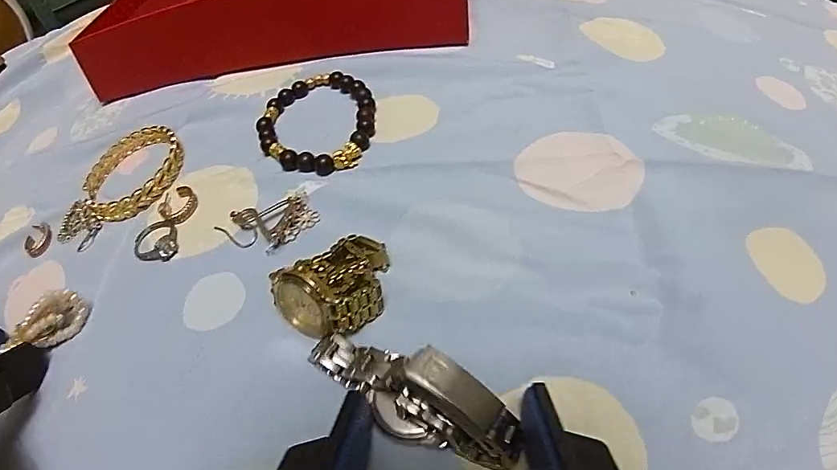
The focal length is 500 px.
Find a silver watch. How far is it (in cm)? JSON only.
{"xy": [435, 402], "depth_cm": 11.7}
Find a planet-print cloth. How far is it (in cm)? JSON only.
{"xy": [764, 234], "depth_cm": 15.1}
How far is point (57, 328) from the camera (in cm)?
15.3
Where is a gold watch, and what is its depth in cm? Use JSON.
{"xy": [330, 286], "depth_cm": 13.9}
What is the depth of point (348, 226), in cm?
16.9
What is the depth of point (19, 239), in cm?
18.9
